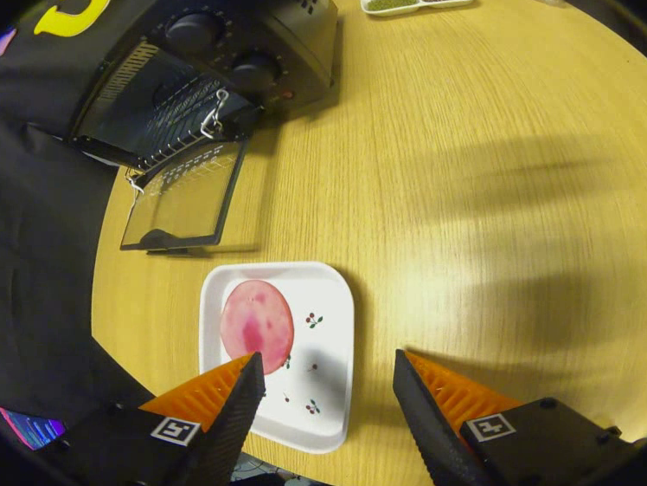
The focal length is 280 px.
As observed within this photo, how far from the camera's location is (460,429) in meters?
0.063

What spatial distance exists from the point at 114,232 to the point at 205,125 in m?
0.461

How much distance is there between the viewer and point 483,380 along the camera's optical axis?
12.5 centimetres

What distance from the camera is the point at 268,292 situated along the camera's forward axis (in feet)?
0.689

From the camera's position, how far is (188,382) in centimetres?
10.2

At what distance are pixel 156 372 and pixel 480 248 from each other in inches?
16.91

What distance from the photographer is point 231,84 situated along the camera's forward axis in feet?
0.624

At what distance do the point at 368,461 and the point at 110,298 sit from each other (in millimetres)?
581

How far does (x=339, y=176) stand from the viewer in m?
0.200

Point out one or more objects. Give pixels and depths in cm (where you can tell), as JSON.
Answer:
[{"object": "wire rack", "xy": [160, 113]}, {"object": "toaster oven", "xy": [221, 56], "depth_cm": 15.4}, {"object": "bench", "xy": [506, 186], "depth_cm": 13.6}, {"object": "white square plate", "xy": [324, 359], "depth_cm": 17.9}]

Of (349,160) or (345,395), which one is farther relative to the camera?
(349,160)

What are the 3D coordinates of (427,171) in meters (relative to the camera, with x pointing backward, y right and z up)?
(-0.164, 0.065, 0.051)

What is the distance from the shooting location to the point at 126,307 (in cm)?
39.4

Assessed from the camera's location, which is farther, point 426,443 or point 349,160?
point 349,160

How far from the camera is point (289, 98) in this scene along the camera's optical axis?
213 mm

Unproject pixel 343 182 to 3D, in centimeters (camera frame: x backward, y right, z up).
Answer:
(-19.7, 1.4, 4.9)

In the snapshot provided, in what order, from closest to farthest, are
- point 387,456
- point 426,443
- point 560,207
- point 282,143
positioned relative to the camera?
point 426,443, point 560,207, point 387,456, point 282,143

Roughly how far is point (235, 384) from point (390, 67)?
27.4 centimetres
